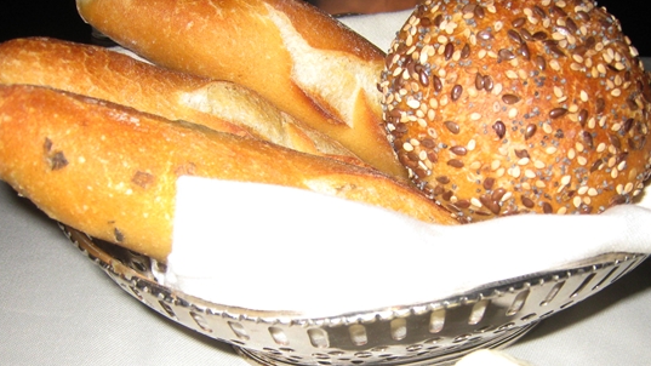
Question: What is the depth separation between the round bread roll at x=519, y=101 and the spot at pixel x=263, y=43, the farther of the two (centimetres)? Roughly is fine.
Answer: 7

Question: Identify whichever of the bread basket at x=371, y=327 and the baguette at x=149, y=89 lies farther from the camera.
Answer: baguette

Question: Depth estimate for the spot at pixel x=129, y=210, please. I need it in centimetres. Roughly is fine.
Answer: 27

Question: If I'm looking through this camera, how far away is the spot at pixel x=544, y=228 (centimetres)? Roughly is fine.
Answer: 26

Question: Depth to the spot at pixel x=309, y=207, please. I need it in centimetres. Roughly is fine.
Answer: 25

